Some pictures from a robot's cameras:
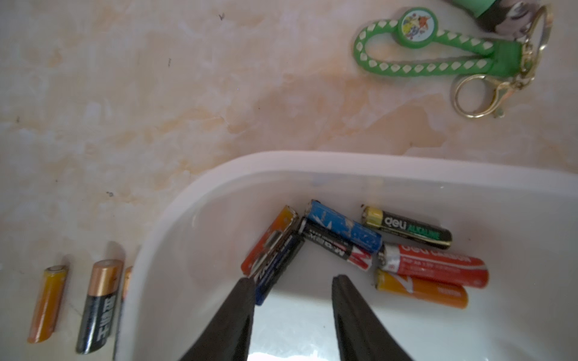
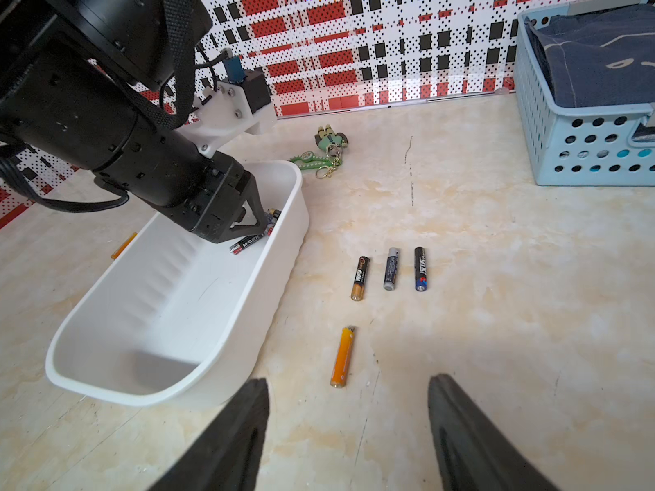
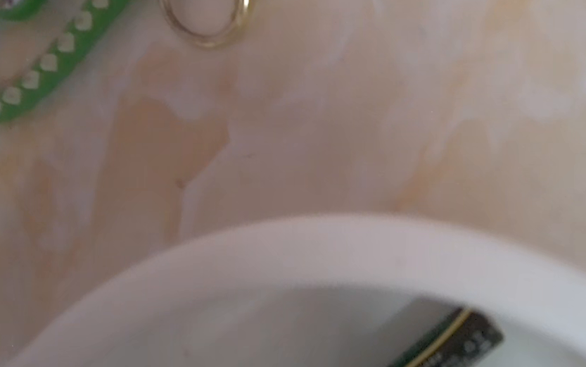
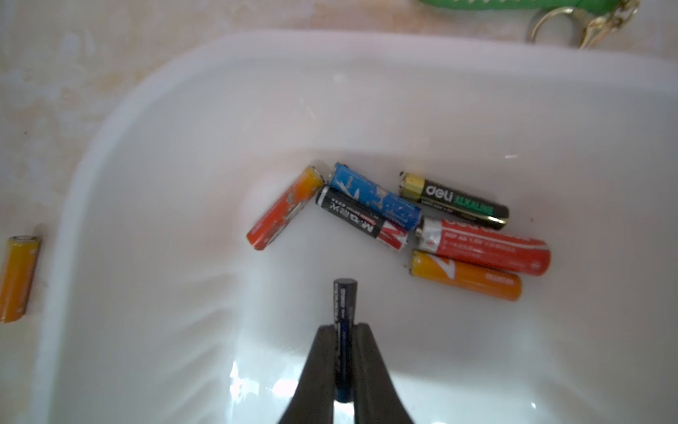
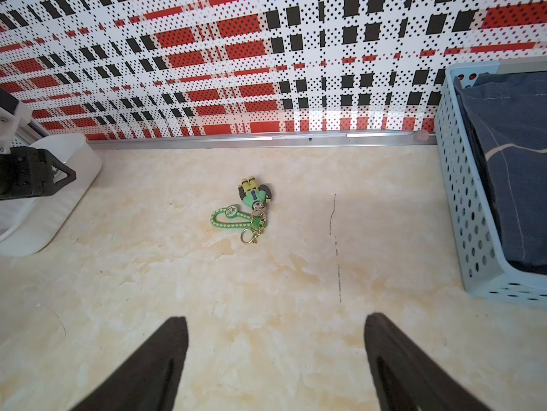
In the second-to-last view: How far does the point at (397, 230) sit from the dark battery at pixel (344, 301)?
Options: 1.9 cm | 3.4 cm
3.4 cm
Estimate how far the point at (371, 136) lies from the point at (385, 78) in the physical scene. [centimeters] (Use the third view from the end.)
1.2 cm.
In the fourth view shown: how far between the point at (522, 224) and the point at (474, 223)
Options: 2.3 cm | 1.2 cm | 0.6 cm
2.3 cm
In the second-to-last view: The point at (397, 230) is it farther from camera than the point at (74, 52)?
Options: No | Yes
No
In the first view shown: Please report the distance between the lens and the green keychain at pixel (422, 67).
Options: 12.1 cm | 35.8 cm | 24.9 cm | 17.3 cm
12.1 cm
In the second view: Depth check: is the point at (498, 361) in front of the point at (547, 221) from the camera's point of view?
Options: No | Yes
Yes
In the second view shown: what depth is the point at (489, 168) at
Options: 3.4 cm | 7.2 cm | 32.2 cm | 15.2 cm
32.2 cm
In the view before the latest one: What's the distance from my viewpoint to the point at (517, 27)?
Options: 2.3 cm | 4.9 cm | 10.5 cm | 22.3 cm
10.5 cm
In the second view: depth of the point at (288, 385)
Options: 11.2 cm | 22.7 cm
22.7 cm
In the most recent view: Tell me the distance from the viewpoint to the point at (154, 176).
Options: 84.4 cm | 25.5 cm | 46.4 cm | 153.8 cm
46.4 cm
